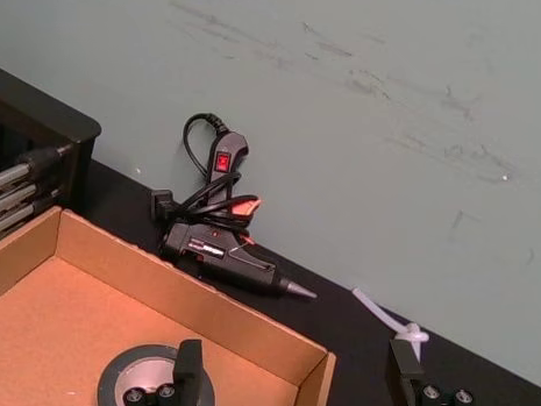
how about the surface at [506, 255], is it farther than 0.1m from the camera yep
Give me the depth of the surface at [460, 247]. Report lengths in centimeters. 35cm from the camera.
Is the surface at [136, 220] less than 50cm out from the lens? yep
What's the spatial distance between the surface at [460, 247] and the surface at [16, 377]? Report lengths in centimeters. About 31cm.
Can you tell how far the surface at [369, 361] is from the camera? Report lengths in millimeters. Roughly 339mm from the viewpoint.
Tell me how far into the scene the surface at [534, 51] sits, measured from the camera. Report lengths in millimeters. It's about 282mm away.
